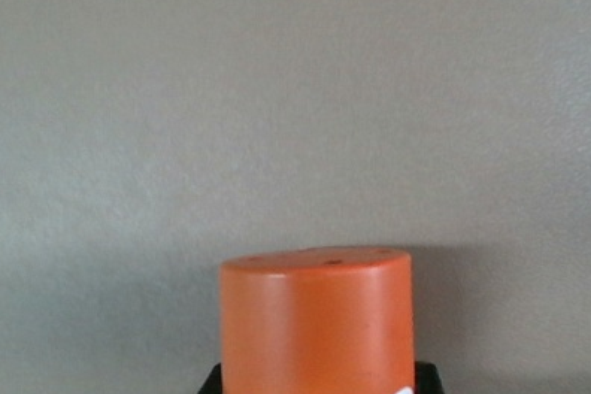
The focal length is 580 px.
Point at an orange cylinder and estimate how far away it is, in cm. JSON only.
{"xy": [317, 320], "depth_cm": 11.6}
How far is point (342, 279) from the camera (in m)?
0.117
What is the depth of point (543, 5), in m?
0.155
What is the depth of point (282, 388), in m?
0.117
